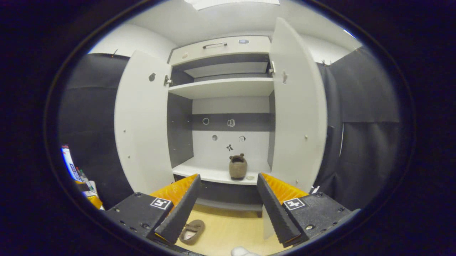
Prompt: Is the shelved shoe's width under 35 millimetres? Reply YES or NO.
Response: NO.

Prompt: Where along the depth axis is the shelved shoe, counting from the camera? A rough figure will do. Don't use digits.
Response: Four hundred fifty-four millimetres.

